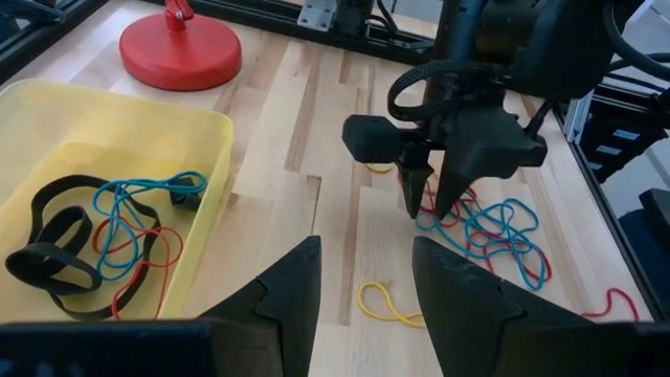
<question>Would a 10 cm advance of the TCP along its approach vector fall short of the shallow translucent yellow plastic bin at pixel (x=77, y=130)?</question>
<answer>Yes.</answer>
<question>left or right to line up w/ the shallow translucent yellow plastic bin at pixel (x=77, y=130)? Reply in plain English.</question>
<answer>Left, no doubt.</answer>
